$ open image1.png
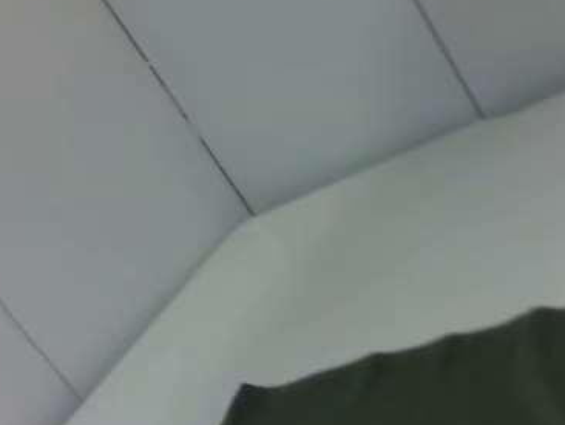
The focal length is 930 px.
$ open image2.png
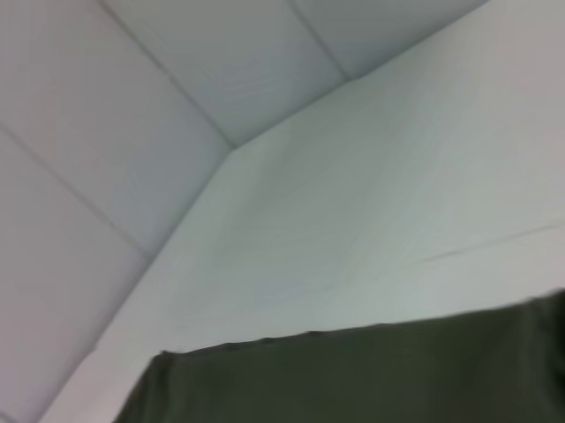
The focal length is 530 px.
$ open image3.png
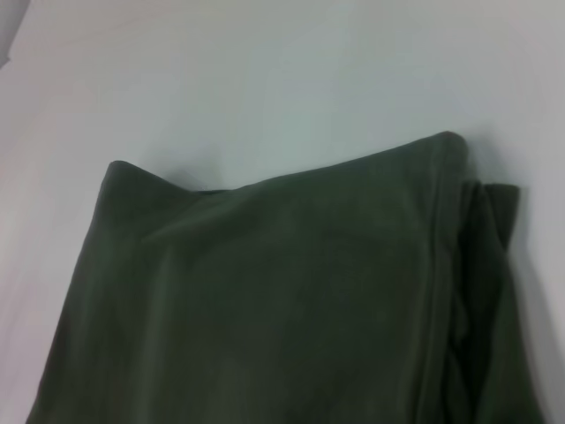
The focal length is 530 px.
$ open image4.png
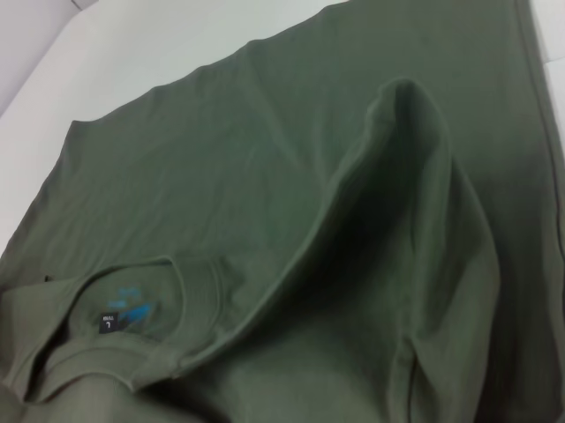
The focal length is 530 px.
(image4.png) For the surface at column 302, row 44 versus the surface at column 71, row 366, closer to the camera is the surface at column 71, row 366.
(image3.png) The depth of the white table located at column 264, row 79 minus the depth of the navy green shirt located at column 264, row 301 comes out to five inches.
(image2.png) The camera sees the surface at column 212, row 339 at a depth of twenty-six inches.
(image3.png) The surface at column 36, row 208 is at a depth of nineteen inches.
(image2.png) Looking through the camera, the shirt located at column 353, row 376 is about seventeen inches away.
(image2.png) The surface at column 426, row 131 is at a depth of twenty-seven inches.
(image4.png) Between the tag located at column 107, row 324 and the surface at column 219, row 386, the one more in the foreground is the surface at column 219, row 386.
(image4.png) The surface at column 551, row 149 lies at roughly eleven inches from the camera.
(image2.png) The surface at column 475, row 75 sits twenty-eight inches from the camera.
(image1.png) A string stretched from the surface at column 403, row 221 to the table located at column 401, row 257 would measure three inches.
